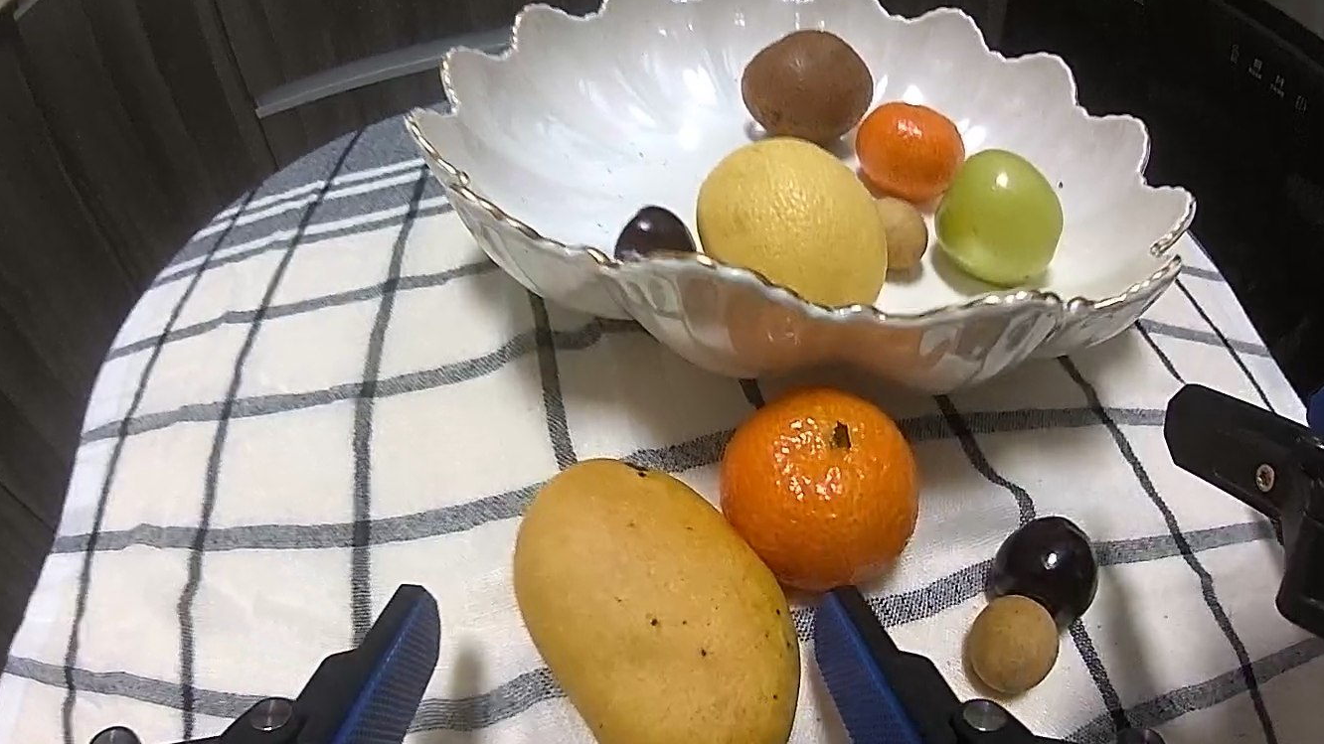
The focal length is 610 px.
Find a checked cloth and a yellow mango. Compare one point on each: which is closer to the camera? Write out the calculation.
Checked cloth: pixel (283, 455), depth ~ 17.8 cm
Yellow mango: pixel (659, 633), depth ~ 10.6 cm
Compare the depths: 10.6 < 17.8
Closer: yellow mango
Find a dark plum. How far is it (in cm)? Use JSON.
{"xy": [652, 234], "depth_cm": 18.2}
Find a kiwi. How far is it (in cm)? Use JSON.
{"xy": [804, 86], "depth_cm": 22.2}
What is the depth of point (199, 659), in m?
0.135
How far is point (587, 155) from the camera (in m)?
0.248
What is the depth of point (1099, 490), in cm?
14.8
